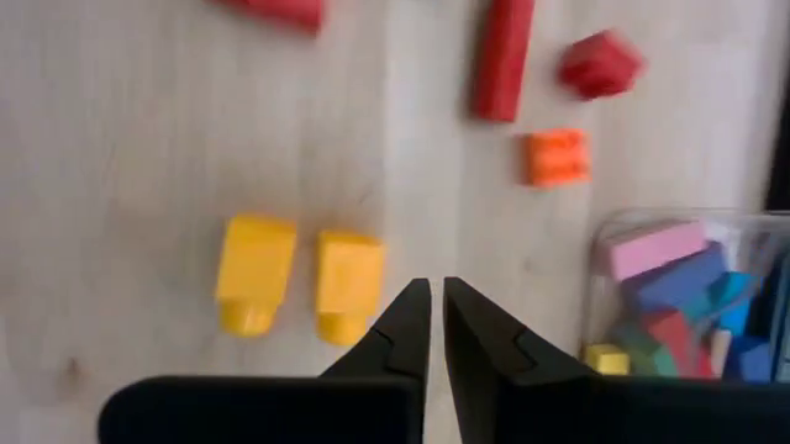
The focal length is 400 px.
**Gripper vs the shorter red block seen at x=601, y=62 in the camera picture: move up or move down to point straight at it? Tell me briefly.**
Up, toward the shorter red block seen at x=601, y=62.

**how far from the red bar seen at x=509, y=22 are the gripper tips right now
Answer in cm. Round it. Tell me briefly.**
17 cm in a straight line.

**lateral delta fingertips to the orange block seen at x=556, y=148
Answer in cm. Round it. Tell me briefly.**
Something like 8 cm right.

**Exercise: find the lateral displacement from the fingertips to the shorter red block seen at x=601, y=62. Answer in cm. Round it. Tell me briefly.**
It comes to 10 cm right.

